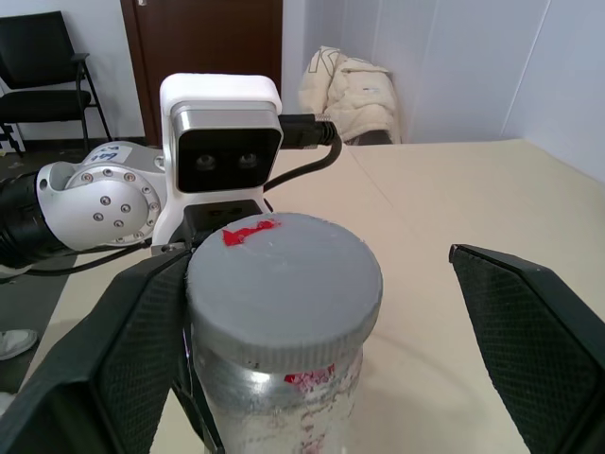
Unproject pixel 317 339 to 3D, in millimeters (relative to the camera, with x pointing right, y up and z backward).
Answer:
(4, -23, -75)

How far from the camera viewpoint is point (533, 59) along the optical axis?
796 mm

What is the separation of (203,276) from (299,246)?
0.025m

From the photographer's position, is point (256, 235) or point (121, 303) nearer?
point (121, 303)

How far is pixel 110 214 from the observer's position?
0.737 ft

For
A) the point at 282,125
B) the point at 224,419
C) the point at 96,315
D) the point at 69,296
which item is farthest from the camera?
the point at 69,296

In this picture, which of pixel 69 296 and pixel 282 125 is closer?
pixel 282 125

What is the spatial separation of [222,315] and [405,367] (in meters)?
0.277

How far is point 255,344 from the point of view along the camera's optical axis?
74mm

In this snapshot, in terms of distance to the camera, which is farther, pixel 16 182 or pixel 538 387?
pixel 16 182

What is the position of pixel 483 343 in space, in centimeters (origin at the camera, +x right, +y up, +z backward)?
(4.3, -2.8, -8.7)

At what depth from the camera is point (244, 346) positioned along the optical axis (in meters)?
0.075

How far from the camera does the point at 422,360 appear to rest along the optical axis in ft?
1.049

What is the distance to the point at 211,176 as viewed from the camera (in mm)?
162

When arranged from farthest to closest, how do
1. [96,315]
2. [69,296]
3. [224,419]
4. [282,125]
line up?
[69,296] → [282,125] → [224,419] → [96,315]

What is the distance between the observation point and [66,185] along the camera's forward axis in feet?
0.730

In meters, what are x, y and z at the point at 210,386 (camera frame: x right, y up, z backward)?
(-0.021, -0.039, -0.090)

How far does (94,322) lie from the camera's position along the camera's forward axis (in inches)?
2.49

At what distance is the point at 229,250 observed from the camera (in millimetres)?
95

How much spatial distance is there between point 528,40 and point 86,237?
0.947m

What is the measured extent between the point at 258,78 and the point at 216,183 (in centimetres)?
4.8

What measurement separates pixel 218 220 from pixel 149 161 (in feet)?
0.347
